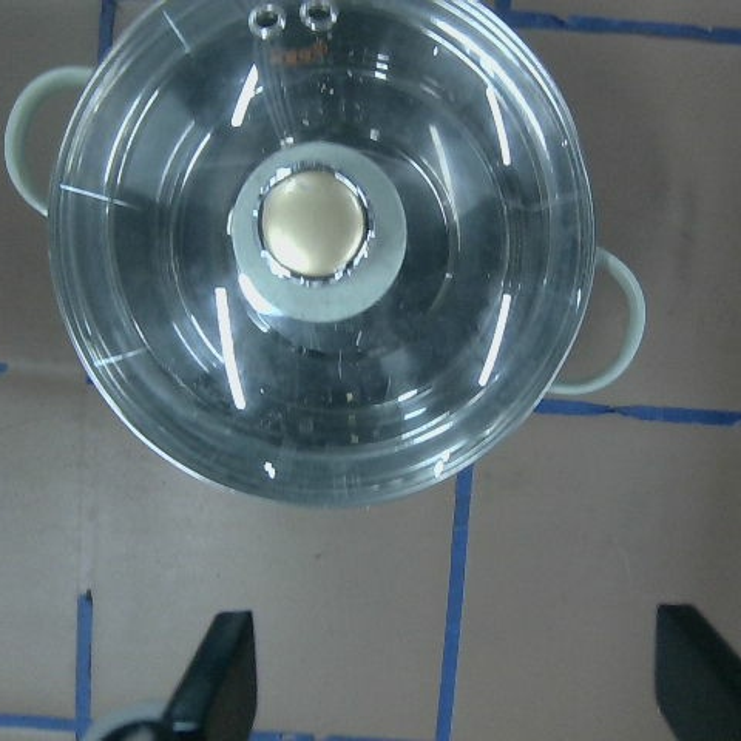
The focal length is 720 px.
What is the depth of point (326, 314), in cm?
29.2
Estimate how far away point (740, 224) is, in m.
0.46
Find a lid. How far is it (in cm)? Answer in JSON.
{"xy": [321, 223], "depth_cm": 26.2}
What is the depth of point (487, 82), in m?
0.34
